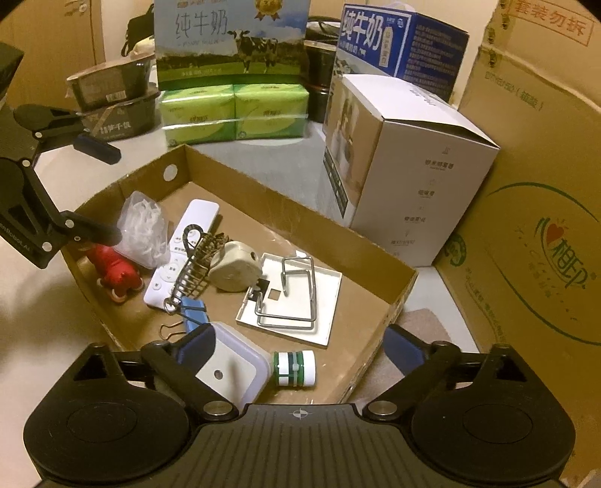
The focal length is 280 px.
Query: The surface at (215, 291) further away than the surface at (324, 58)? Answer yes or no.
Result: no
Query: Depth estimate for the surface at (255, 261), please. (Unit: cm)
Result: about 26.0 cm
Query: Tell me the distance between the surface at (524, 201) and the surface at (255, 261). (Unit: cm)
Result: about 25.7 cm
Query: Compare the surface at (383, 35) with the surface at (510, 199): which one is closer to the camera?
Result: the surface at (510, 199)
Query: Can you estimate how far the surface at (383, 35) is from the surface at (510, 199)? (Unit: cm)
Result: about 25.1 cm
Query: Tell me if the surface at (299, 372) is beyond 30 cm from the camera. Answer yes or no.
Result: no
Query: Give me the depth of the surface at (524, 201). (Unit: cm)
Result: about 18.7 cm
